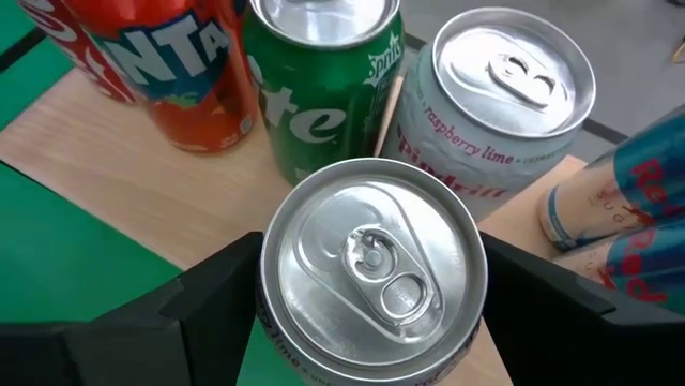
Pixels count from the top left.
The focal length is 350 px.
Q1. What's the depth to point 496,139, in mm? Return JSON.
A1. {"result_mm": 108}

Q2. What's the 3D distance point 496,139 to point 43,166, in mm? Return JSON.
A2. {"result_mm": 261}

Q3. For this image, is point 230,282 less than 39 mm away from the camera? Return JSON.
A3. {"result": false}

Q4. Point 551,92 to point 375,100, how far, in mm? Return JSON.
A4. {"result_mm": 60}

Q5. What's the straight distance from point 67,133 over to point 230,282, in mm? Return JSON.
A5. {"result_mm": 225}

Q6. what is distance of point 375,100 to the camera
(Unit: mm) Return JSON.
A6. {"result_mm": 136}

Q7. Verify: point 67,133 has smaller depth from the camera than point 551,92. Return JSON.
A7. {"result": false}

